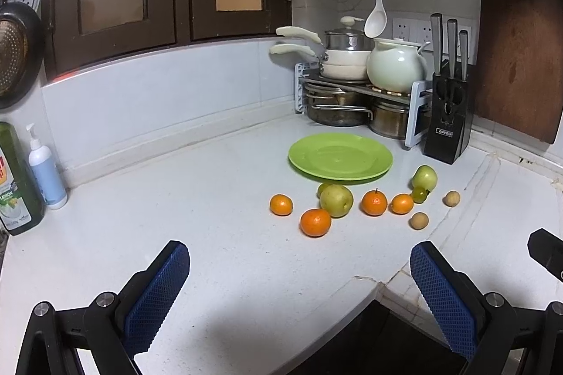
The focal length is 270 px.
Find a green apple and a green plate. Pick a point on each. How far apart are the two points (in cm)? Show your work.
Green apple: pixel (335, 198), depth: about 38.5 cm
Green plate: pixel (342, 157), depth: about 58.1 cm
Offset across the image: about 7.9 cm
Depth offset = 58.1 - 38.5 = 19.6 cm
Straight-line distance = sqrt(offset across the image^2 + depth offset^2) = sqrt(7.9^2 + 19.6^2) = 21.1 cm
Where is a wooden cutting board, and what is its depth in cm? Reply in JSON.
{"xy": [519, 102], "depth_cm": 49.1}
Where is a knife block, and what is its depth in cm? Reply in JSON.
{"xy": [451, 98], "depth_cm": 48.9}
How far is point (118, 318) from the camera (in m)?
0.056
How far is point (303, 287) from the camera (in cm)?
28.9
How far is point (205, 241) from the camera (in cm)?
35.3
